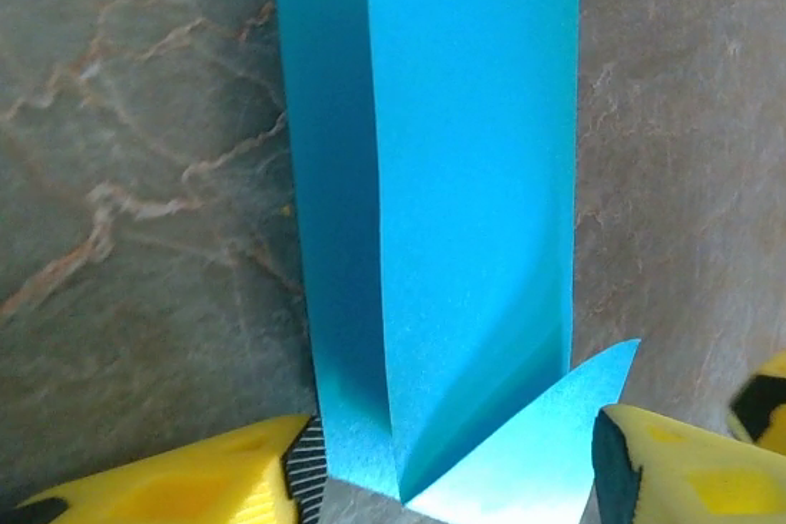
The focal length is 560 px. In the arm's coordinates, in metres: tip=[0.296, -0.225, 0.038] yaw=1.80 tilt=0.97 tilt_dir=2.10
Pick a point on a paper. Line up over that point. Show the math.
Paper: at (476, 291)
Where the gripper would land: (405, 416)
Offset right in the picture ≈ 0.024 m
Offset up in the picture ≈ 0.017 m
Picture right, in the arm's axes = (cos(yaw), sin(yaw)) = (cos(1.80), sin(1.80)) = (-0.227, 0.974)
Picture up, in the arm's axes = (-sin(yaw), cos(yaw)) = (-0.974, -0.227)
Move = offset right · picture right + offset up · picture up = 0.024 · (-0.227, 0.974) + 0.017 · (-0.974, -0.227) = (-0.022, 0.020) m
Goal = tip + move = (0.296, -0.225) + (-0.022, 0.020) = (0.274, -0.205) m
Length of the move = √((-0.022)² + 0.020²) = 0.030 m
Lined up to begin with (within 0.02 m)? 0.030 ≥ 0.02, so no
